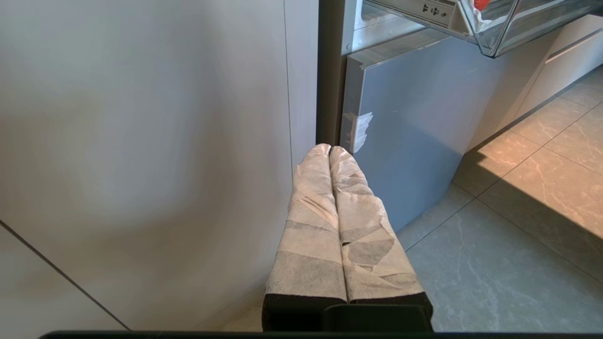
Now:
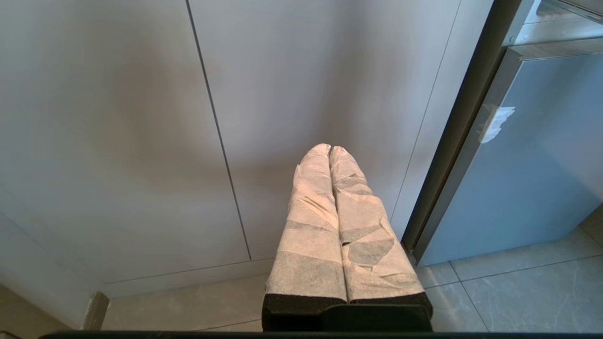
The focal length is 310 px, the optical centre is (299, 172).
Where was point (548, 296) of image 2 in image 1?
[447, 255]
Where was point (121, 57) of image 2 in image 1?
out of view
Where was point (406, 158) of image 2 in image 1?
[288, 184]
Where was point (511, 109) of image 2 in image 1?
[370, 115]
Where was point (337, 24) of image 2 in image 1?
[143, 75]
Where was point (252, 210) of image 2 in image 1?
[128, 306]
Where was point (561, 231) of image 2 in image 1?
[440, 193]
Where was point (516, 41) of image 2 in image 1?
[353, 48]
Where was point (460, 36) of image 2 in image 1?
[297, 55]
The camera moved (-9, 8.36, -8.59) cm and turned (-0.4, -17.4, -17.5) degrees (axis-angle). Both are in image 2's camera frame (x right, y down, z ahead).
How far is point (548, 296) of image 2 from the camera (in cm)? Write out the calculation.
Same point in image 1: (447, 255)
Lens distortion: small
Corrected for the turn = (447, 255) rotated by (0.4, 17.4, 17.5) degrees = (542, 335)
Disparity in y = 335 - 296 = 39 px
Pixels from centre = 335 - 172 = 163 px
Depth = (focal length · move down - pixels from centre · move ahead) / disparity = (310 · 8.36 - 163 · (-8.59)) / 39 = (2591.6 - (-1400.17)) / 39 = 3991.77 / 39 = 102.4 cm
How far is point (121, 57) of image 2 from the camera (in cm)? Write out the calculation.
Same point in image 1: out of view, so can't triangulate
Estimated depth ≈ 47.1 cm
